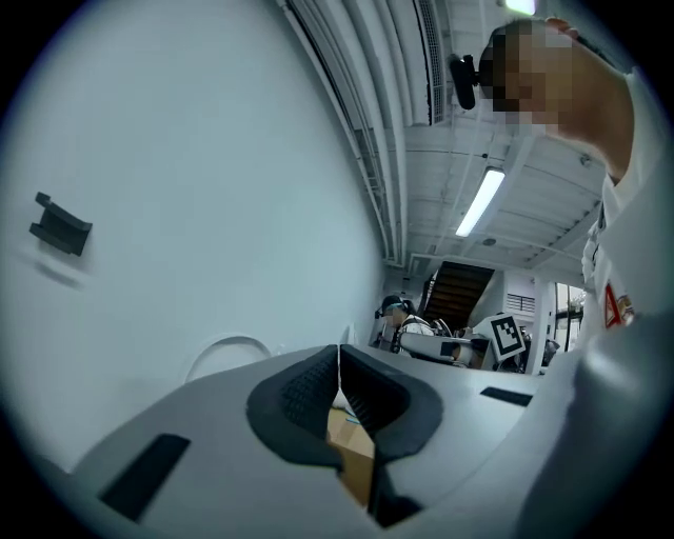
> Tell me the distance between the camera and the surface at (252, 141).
Around 52 centimeters
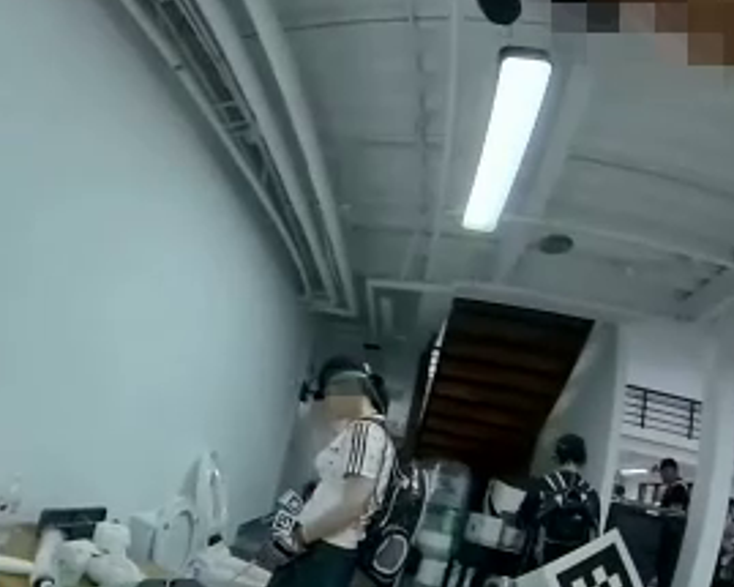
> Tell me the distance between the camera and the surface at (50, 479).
Around 92 centimeters
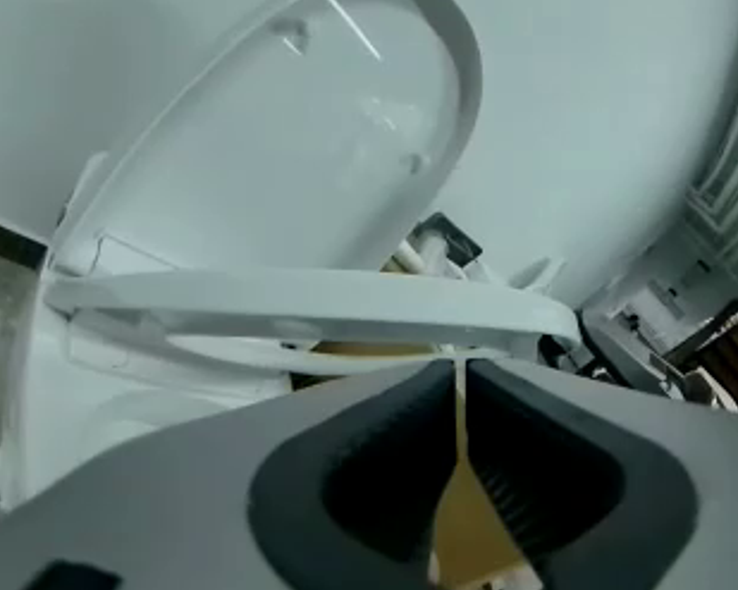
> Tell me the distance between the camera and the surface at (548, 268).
Around 182 centimeters
